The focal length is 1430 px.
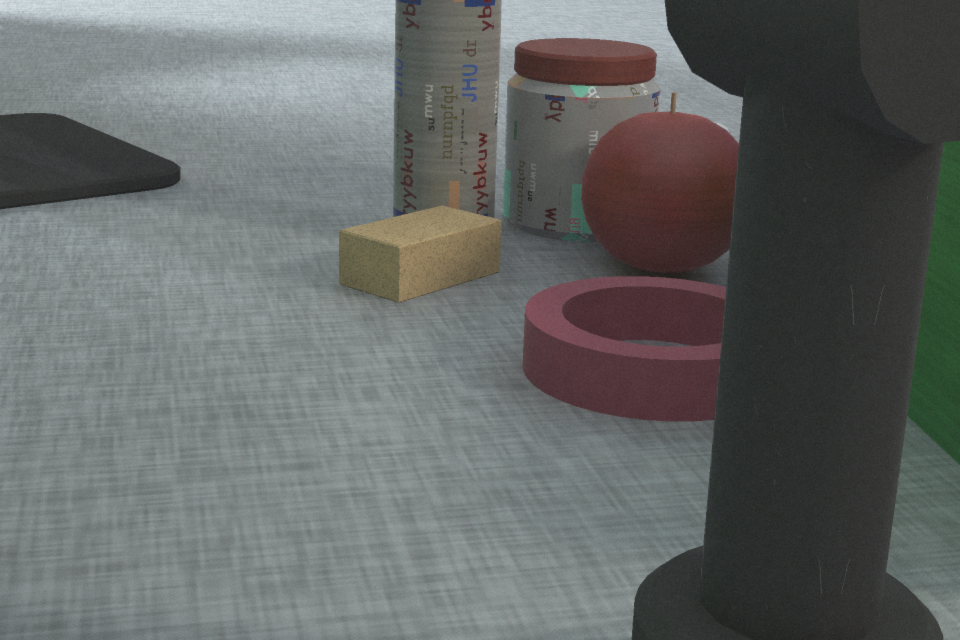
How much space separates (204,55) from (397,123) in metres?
0.68

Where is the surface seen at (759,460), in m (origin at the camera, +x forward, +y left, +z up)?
(0.305, -0.059, -0.030)

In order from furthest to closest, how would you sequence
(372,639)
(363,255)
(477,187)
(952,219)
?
(477,187) > (363,255) > (952,219) > (372,639)

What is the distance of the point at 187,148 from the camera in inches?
37.59

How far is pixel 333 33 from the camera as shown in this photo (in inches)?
60.40

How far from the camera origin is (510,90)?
76.1 cm

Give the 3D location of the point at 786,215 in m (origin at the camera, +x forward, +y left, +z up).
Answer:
(0.287, -0.061, 0.021)

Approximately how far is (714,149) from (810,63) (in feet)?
1.34

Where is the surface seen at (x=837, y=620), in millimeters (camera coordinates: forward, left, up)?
(312, -78, -65)

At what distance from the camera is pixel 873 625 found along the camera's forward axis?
322mm

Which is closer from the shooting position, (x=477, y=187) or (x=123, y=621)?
(x=123, y=621)

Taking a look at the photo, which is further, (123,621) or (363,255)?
(363,255)

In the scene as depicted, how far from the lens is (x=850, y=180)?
0.919 feet

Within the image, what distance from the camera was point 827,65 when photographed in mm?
265

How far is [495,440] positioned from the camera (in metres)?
0.51

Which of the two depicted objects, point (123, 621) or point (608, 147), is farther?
point (608, 147)

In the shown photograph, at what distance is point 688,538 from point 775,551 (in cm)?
13.1

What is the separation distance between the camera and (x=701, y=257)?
686 mm

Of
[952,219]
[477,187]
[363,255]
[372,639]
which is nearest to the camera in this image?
[372,639]

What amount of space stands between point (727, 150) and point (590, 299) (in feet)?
0.42

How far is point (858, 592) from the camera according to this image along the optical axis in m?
0.31

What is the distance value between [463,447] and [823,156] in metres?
0.24

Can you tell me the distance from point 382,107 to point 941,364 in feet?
2.24
